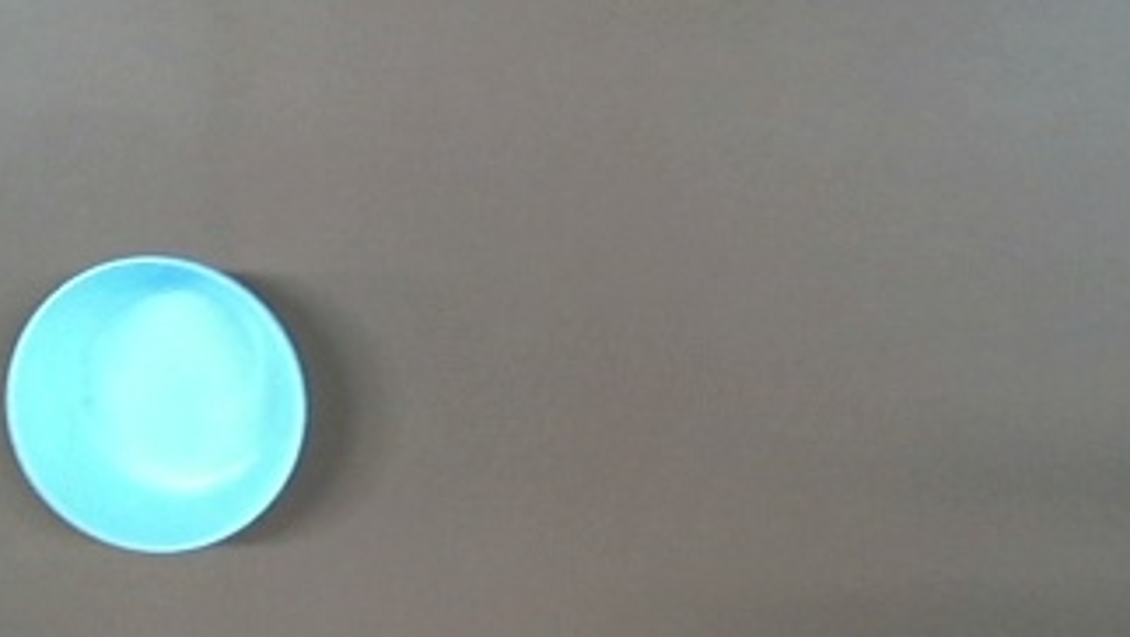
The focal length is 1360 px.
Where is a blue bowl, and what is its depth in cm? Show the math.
Position in the image: (155, 393)
Edge pixels: (21, 337), (290, 471)
Apparent span = √((290 - 21)² + (471 - 337)²) = 301 px
Actual span ≈ 12.1 cm
Depth = focal length × actual span / apparent span = 1360 × 12.1 / 301 = 54.7 cm
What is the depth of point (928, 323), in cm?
55.3
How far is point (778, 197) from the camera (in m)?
0.550
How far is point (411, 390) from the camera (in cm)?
57.2
